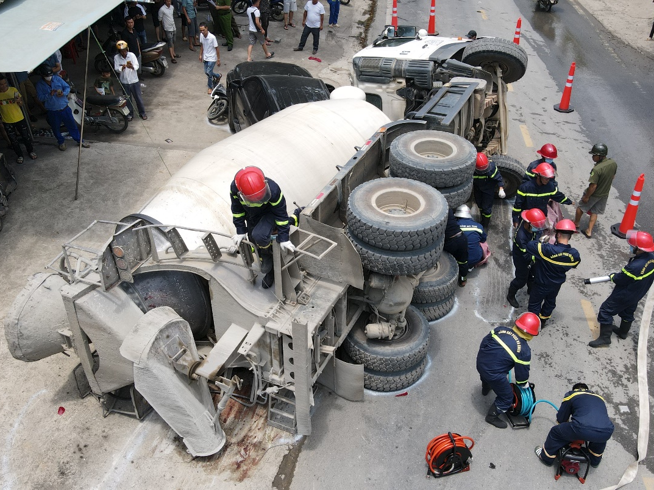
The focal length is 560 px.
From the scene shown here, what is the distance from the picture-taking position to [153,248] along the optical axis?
5.55 m

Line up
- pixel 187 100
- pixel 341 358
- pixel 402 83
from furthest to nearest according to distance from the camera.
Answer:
1. pixel 187 100
2. pixel 402 83
3. pixel 341 358

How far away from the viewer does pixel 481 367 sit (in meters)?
5.74

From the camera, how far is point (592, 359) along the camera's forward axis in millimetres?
6837

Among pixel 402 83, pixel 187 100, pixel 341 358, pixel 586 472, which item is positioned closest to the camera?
pixel 586 472

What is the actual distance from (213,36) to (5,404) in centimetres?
962

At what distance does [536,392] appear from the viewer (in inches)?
251

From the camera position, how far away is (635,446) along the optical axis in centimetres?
576

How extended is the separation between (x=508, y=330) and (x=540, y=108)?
9.26m

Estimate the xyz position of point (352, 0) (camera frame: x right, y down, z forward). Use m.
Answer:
(0.96, -9.09, 20.70)

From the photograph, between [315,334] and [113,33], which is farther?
[113,33]

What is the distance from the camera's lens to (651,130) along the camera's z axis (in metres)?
12.3

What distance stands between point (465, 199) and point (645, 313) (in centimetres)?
303

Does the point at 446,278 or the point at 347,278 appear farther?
the point at 446,278

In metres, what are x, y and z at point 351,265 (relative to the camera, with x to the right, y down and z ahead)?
(0.24, 0.20, 5.42)

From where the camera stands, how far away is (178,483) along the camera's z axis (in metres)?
5.40

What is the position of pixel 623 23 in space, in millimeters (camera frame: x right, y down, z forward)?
(10351, -7749, 19232)

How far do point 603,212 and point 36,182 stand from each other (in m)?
9.85

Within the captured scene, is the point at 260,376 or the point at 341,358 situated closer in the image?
the point at 260,376

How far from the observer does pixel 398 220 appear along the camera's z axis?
529 centimetres

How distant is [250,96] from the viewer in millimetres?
10456

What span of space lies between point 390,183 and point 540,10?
17.6m

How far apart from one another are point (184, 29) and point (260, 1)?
8.30 feet
